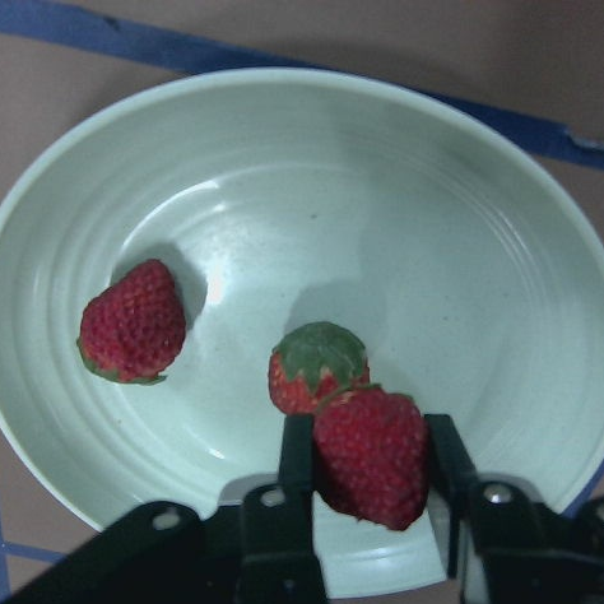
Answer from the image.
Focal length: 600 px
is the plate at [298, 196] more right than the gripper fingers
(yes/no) no
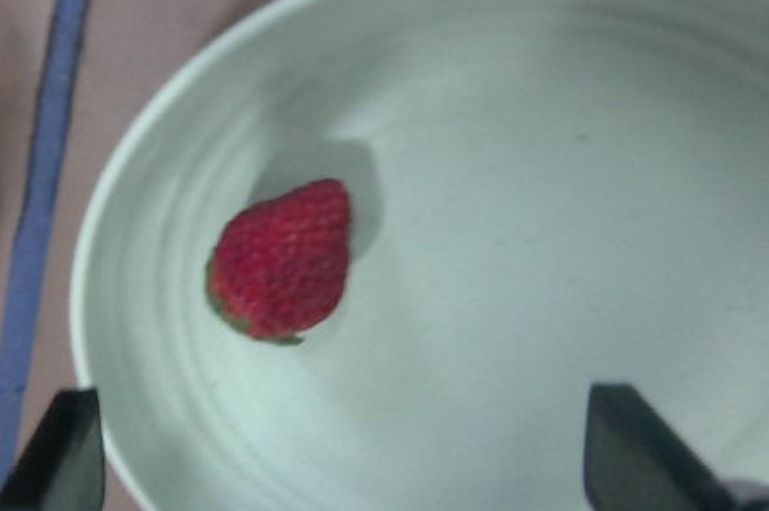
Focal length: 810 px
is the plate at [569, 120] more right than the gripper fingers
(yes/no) yes
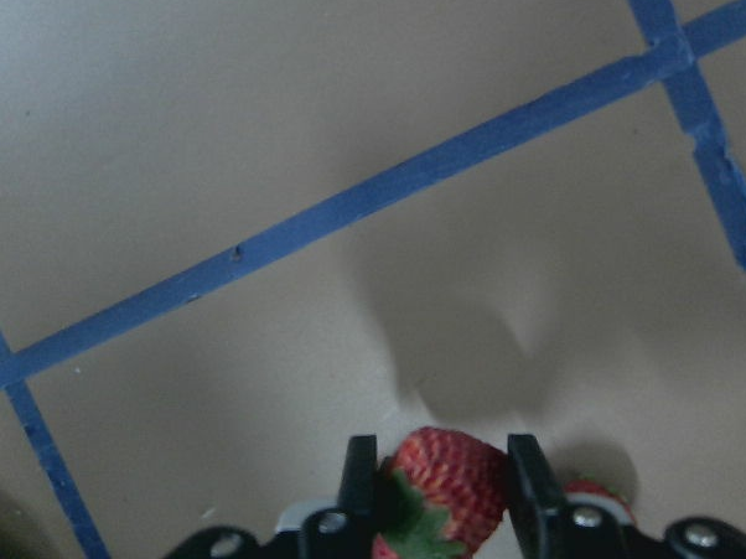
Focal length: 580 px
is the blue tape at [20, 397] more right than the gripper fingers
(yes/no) no
